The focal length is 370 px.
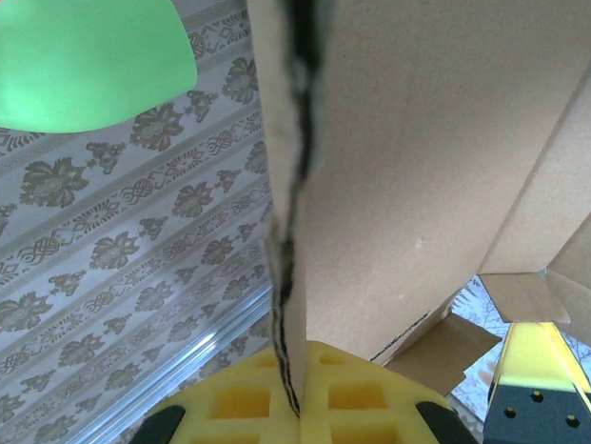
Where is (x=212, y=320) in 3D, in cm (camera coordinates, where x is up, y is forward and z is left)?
(-21.3, 80.5, 17.9)

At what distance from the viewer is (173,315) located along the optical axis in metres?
0.706

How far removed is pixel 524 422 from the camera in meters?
0.199

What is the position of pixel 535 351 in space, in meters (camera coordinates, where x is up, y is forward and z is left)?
(-0.072, 0.206, -0.134)

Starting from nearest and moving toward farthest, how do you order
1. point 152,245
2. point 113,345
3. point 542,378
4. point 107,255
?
1. point 542,378
2. point 107,255
3. point 152,245
4. point 113,345

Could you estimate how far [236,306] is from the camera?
0.837 m

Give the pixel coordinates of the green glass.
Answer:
(84, 58)

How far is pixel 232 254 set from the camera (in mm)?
721

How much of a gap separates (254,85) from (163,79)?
34.0 centimetres

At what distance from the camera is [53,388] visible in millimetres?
601

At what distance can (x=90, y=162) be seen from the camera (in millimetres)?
434

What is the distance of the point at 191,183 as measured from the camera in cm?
55.3

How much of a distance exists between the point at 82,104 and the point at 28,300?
41.2 centimetres

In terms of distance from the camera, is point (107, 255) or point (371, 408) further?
point (107, 255)

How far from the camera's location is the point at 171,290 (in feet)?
2.167

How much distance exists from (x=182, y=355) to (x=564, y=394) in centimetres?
73.0

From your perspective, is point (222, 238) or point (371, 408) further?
point (222, 238)

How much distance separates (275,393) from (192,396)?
15 millimetres
